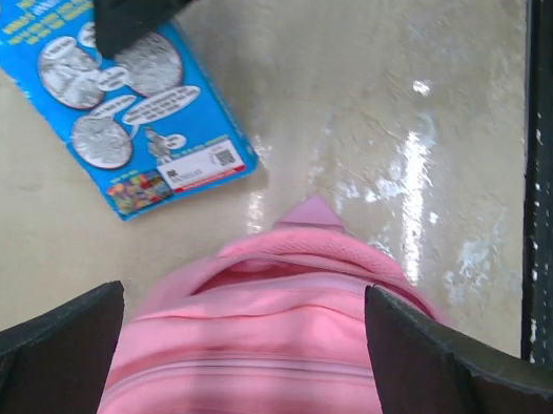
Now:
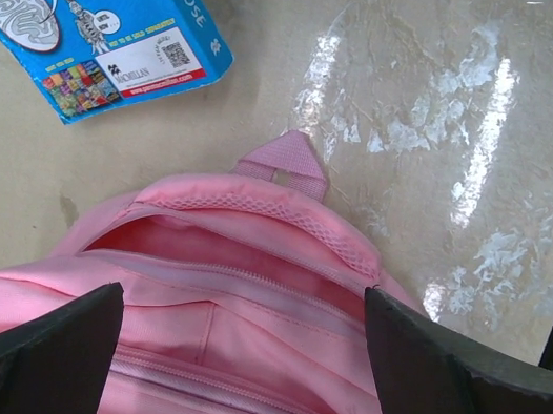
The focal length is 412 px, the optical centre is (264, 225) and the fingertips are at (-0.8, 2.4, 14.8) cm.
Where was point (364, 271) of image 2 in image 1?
[393, 275]
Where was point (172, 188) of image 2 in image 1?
[245, 243]
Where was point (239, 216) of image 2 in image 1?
[298, 254]
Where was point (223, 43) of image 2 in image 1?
[251, 147]
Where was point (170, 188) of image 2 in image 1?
[243, 243]
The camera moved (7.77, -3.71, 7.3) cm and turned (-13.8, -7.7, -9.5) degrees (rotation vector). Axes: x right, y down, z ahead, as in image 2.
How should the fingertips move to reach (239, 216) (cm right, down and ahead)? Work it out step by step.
Match in image 1: (298, 254)
Lens distortion: small
Without the rotation = (298, 254) rotated by (13.8, 7.7, 9.5) degrees = (358, 164)
Shift in x = 358 − 239 = 119 px
Pixels from centre = 358 − 264 = 94 px
Depth = (focal length × move right − pixels from centre × move ahead) ÷ shift = (412 × 7.77 − 94 × 7.3) ÷ 119 = (3201.24 − 686.2) ÷ 119 = 2515.04 ÷ 119 = 21.1 cm
Right of the camera = (x − centre x) × depth ÷ focal length = (239 − 264) × 21.1 ÷ 412 = -1.3 cm
Down from the camera = (y − centre y) × depth ÷ focal length = (216 − 225) × 21.1 ÷ 412 = -0.5 cm
From the fingertips = (right, down, depth) − fingertips = (-1.3, -0.5, 21.1) − (-0.8, 2.4, 14.8) = (-0.5, -2.9, 6.3) cm
Would the fingertips close on that exact spot? no
